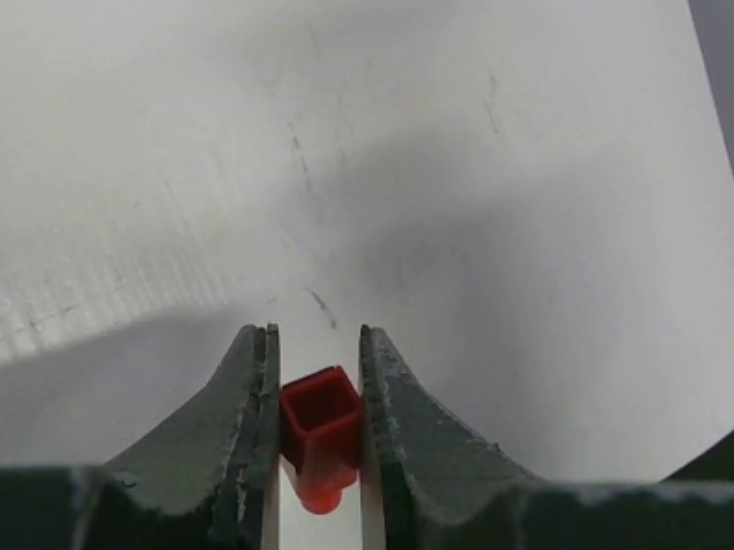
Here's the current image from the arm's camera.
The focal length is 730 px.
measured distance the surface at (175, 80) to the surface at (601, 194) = 188 mm
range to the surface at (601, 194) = 293 mm
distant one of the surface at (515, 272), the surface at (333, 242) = The surface at (515, 272)
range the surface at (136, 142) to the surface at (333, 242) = 60 mm
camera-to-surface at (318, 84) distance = 195 mm
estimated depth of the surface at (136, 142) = 157 mm
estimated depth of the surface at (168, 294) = 160 mm
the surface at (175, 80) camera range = 165 mm
